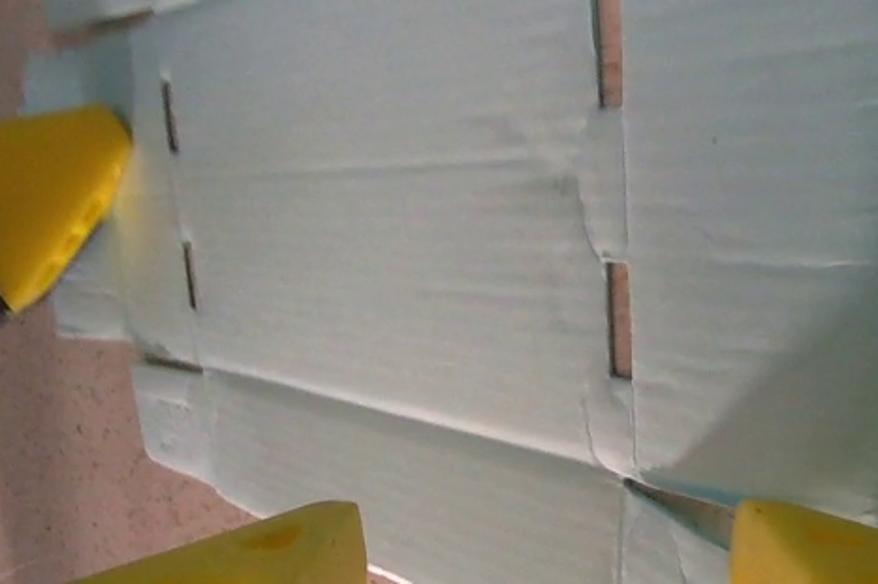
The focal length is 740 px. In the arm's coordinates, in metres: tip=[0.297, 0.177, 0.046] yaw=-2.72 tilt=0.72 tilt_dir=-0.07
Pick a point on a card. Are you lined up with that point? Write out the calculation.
Card: pixel (401, 183)
Spot straight below the gripper: (679, 447)
Error right in the picture ≈ -0.063 m
Error up in the picture ≈ 0.043 m
Picture right, in the arm's axes = (cos(yaw), sin(yaw)) = (cos(-2.72), sin(-2.72)) = (-0.912, -0.409)
Picture up, in the arm's axes = (-sin(yaw), cos(yaw)) = (0.409, -0.912)
Move = error right × picture right + error up × picture up = -0.063 × (-0.912, -0.409) + 0.043 × (0.409, -0.912) = (0.075, -0.013) m
New position = tip + move = (0.297, 0.177) + (0.075, -0.013) = (0.372, 0.164) m
Distance to move = √(0.075² + (-0.013)²) = 0.076 m
Lined up (within 0.02 m)? 0.076 ≥ 0.02, so no
